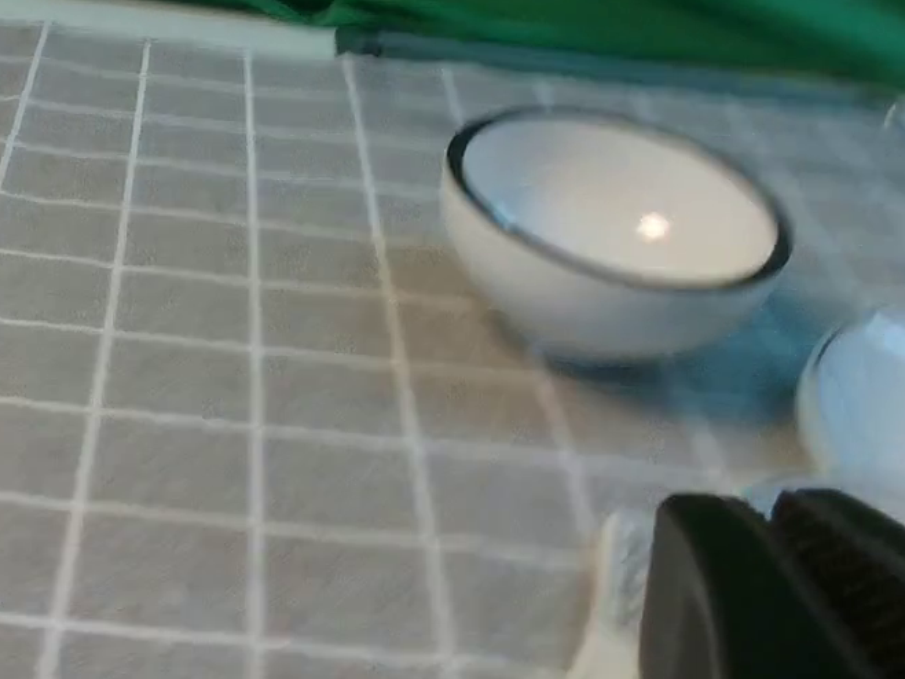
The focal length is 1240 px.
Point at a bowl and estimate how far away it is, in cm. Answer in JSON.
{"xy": [614, 230], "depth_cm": 42.8}
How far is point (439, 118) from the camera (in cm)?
54.1
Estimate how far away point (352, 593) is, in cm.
30.9
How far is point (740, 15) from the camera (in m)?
0.64
